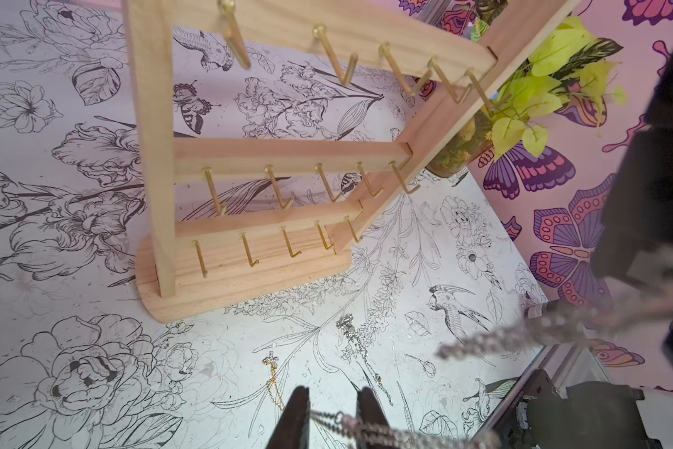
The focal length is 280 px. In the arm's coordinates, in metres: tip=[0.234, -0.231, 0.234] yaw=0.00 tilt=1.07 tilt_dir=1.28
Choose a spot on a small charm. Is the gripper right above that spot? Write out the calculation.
Small charm: pixel (273, 376)
Where the gripper would land: (230, 413)
Offset right in the picture ≈ 0.038 m
Offset up in the picture ≈ 0.033 m
Picture right, in the arm's axes = (cos(yaw), sin(yaw)) = (cos(0.00), sin(0.00)) = (1.000, 0.000)
Picture up, in the arm's axes = (-sin(yaw), cos(yaw)) = (0.000, 1.000)
Move = offset right × picture right + offset up × picture up = 0.038 × (1.000, 0.000) + 0.033 × (0.000, 1.000) = (0.038, 0.033) m
New position = tip + move = (0.234, -0.231) + (0.038, 0.033) = (0.272, -0.198) m
Length of the move = √(0.038² + 0.033²) = 0.050 m
Lined up (within 0.02 m)? 0.050 ≥ 0.02, so no
